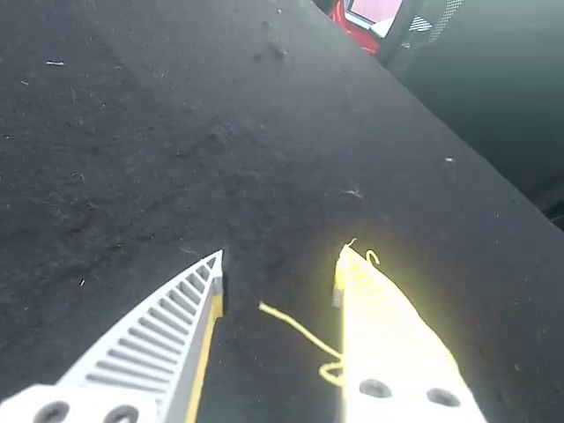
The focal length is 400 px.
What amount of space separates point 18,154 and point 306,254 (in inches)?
6.96

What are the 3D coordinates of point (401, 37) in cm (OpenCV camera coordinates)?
(23.4, -30.2, 72.1)

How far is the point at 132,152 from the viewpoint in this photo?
25.4 cm

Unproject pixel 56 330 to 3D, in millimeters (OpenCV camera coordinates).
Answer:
(-95, 55, 178)

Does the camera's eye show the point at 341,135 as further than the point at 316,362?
Yes

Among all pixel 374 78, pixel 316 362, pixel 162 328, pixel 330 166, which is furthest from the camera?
pixel 374 78

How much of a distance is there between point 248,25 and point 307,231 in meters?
0.252

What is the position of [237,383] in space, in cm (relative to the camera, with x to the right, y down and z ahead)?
(-1.6, 8.6, 19.4)

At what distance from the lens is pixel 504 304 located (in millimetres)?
293

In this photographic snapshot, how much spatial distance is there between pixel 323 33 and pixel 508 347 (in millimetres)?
373

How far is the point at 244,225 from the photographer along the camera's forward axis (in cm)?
25.3

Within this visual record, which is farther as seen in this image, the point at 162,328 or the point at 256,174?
the point at 256,174

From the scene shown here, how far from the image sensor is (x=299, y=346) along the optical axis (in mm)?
217

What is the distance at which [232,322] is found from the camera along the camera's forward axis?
0.212 m

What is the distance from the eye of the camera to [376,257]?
0.903 feet

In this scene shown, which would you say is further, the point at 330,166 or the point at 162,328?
the point at 330,166

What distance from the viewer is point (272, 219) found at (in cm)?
26.4

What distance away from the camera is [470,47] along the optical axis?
633mm

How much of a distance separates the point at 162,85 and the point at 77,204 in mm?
127

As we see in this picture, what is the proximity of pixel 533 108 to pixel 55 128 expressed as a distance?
63.5 cm

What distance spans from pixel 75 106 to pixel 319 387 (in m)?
0.226

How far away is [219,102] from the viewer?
317 millimetres

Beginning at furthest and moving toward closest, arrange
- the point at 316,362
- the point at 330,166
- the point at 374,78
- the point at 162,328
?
1. the point at 374,78
2. the point at 330,166
3. the point at 316,362
4. the point at 162,328
